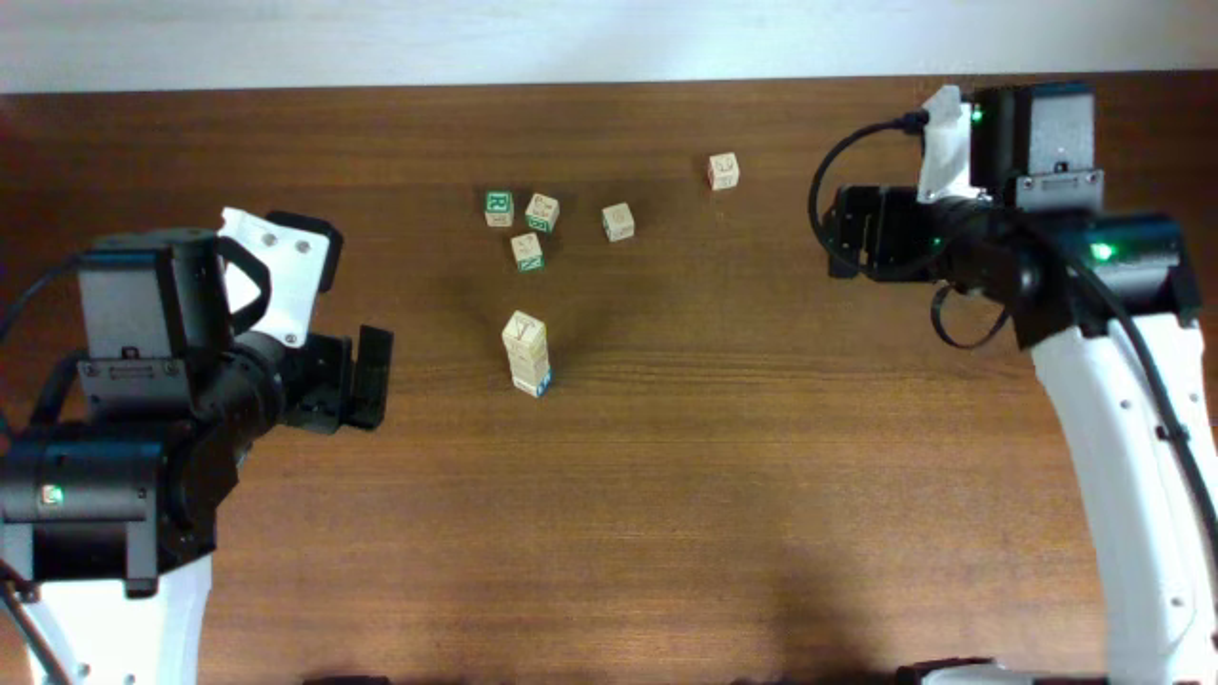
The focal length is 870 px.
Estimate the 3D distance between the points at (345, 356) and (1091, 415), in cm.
41.7
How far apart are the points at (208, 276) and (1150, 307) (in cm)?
46.9
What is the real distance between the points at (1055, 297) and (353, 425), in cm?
41.9
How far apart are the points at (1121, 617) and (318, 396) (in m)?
0.458
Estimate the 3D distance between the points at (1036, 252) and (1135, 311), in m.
0.054
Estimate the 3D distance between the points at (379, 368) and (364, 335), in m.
0.023
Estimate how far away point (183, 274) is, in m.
0.419
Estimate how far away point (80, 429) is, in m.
0.375
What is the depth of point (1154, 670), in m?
0.398
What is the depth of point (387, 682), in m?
0.703
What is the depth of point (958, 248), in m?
0.553
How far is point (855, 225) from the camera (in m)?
0.625
